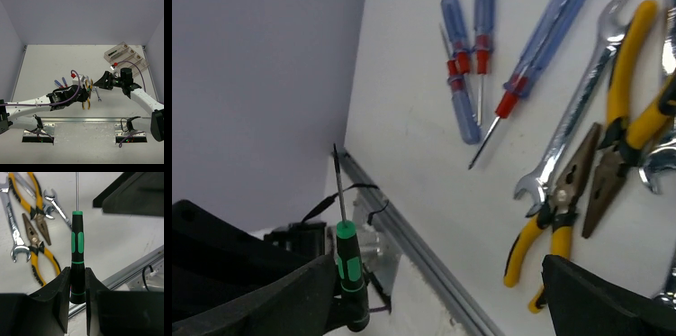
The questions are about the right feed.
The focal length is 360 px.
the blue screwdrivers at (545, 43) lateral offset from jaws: Right: 89 millimeters
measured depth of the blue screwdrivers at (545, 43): 289 millimeters
